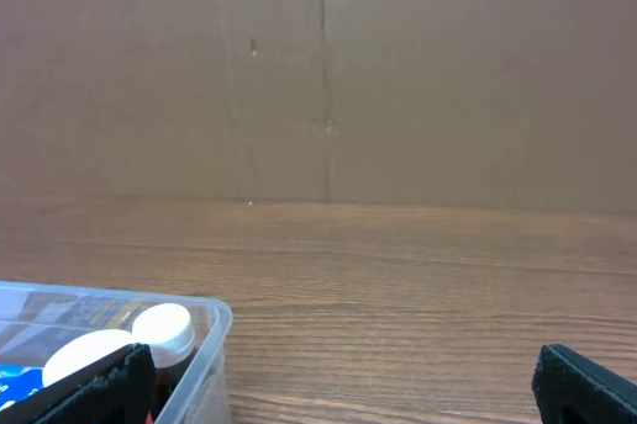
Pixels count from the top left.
In the direction the gripper is pointing, how far off is the container at pixel [14, 321]? I need it in millimeters. Just the number.
161

Can you confirm the container at pixel [14, 321] lies to the right of the end effector? (Y/N)
N

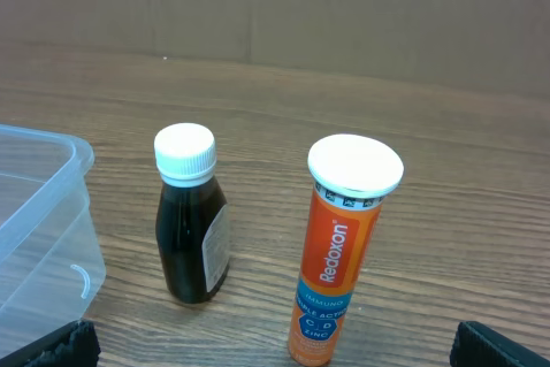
In the direction the gripper is pointing, how far off is the dark bottle at pixel [192, 223]? I need it in millimeters. Just the number.
105

Can you confirm the dark bottle at pixel [192, 223] lies to the right of the end effector? (Y/N)
N

